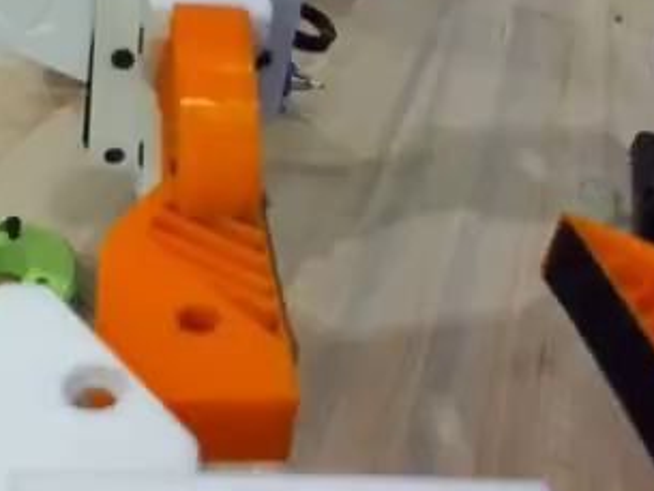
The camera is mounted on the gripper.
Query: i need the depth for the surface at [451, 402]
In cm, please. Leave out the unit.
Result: 38.1
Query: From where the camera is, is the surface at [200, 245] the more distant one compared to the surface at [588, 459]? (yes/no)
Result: no
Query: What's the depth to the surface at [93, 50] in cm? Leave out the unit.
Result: 25.0
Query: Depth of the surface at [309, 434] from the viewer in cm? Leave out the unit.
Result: 35.2
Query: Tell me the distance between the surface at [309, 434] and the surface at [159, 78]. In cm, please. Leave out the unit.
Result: 20.2
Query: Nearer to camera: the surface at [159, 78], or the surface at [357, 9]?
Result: surface at [159, 78]
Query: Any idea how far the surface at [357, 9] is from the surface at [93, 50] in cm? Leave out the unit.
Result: 52.3
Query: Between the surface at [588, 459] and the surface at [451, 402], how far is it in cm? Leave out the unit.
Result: 6.0
